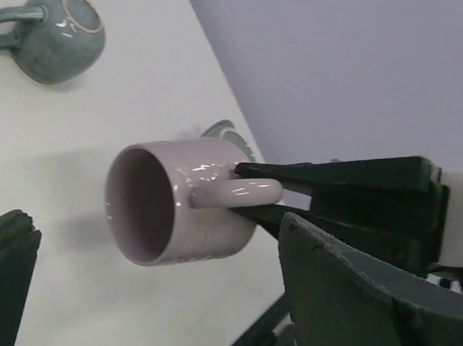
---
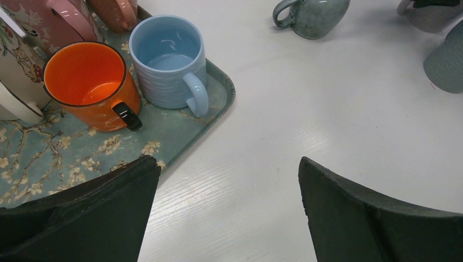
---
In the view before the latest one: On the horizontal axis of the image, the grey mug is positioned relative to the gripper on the left.
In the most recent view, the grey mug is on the right.
